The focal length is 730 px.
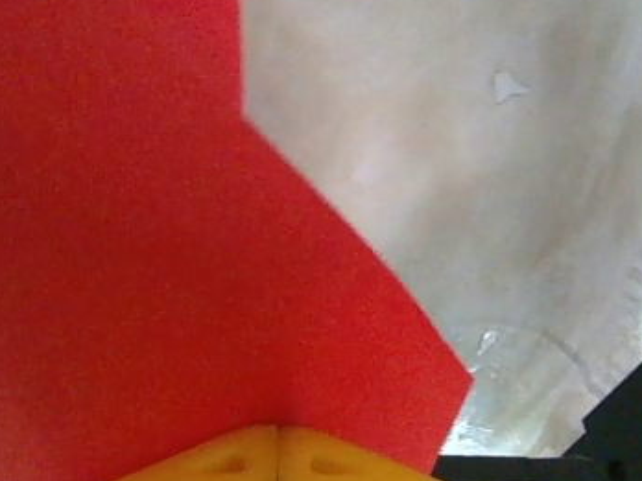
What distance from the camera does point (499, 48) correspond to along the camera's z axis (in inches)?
5.47

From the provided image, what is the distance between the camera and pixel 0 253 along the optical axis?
0.061 meters

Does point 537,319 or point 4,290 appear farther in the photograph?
point 537,319

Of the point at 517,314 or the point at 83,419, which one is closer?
the point at 83,419

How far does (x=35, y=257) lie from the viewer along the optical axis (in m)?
0.063

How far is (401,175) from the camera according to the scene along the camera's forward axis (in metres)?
0.130

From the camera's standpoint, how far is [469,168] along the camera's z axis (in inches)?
5.83

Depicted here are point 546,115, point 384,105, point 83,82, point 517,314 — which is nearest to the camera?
point 83,82

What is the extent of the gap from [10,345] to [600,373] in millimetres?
268

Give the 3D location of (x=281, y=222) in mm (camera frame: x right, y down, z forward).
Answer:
(-4, -2, 77)

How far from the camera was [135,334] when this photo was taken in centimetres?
7.1

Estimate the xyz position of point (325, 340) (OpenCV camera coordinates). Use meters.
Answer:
(0.000, 0.012, 0.089)

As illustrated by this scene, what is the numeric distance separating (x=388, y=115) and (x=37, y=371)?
0.073 metres

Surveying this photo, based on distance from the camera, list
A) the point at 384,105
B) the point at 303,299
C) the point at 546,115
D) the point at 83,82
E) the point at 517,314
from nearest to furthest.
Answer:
the point at 83,82 → the point at 303,299 → the point at 384,105 → the point at 546,115 → the point at 517,314

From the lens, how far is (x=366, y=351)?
0.312ft

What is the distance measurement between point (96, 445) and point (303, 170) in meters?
0.052

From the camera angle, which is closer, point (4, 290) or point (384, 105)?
point (4, 290)

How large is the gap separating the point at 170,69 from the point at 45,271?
21 millimetres

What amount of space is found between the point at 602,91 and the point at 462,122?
66mm

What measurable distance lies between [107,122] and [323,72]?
1.91 inches

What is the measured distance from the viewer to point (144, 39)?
6.1 cm

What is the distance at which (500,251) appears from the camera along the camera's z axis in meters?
0.176

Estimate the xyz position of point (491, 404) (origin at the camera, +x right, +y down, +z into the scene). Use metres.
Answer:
(0.048, 0.046, 0.213)
